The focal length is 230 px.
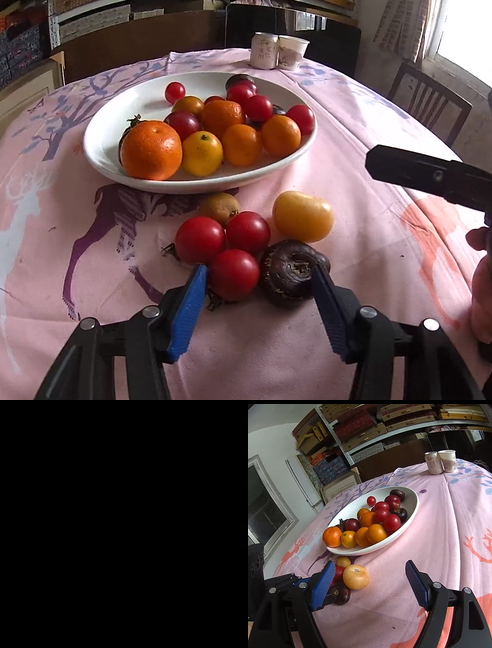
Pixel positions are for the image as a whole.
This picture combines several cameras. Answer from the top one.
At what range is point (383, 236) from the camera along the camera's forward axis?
0.166m

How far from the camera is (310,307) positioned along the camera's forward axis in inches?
4.98

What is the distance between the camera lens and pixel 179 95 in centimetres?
27.4

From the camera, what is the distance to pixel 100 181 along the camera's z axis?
0.189m

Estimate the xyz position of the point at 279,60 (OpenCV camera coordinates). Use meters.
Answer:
(0.078, -0.345, 0.478)

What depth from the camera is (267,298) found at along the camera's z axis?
12.6 cm

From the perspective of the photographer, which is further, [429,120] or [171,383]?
[429,120]

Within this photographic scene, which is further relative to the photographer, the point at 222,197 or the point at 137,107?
the point at 137,107

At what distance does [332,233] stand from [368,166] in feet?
0.260

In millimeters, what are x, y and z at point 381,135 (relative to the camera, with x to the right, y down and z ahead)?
(206, -102, 292)

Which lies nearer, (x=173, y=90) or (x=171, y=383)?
(x=171, y=383)

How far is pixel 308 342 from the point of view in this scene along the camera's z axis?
0.110 m

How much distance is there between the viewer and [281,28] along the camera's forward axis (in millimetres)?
2137

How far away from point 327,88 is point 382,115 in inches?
4.90

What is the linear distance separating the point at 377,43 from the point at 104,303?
70.89 inches

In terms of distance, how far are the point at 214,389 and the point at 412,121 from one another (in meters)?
0.521

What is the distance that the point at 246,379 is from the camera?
9.5 centimetres

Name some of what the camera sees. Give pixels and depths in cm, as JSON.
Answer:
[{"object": "red tomato", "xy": [234, 274], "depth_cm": 11.7}, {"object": "yellow tomato", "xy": [303, 216], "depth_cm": 13.8}, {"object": "dark wrinkled fruit", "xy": [291, 273], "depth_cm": 12.2}, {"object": "cloth", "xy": [354, 126], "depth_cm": 30.0}, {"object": "small brownish fruit", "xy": [219, 208], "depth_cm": 15.1}, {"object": "plate", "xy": [101, 155], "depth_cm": 18.2}]
